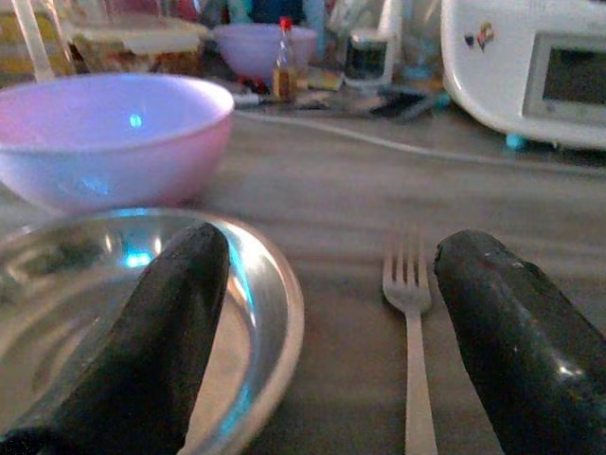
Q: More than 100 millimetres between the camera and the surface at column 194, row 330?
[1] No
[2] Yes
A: [1]
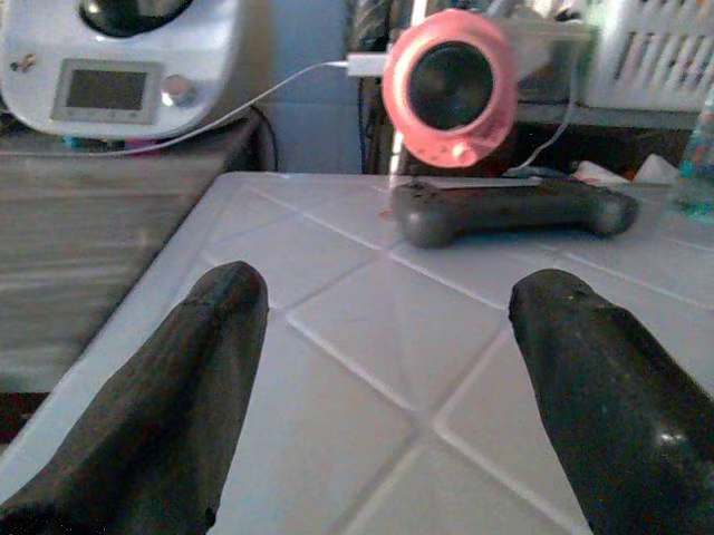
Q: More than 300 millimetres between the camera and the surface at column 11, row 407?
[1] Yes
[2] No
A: [2]
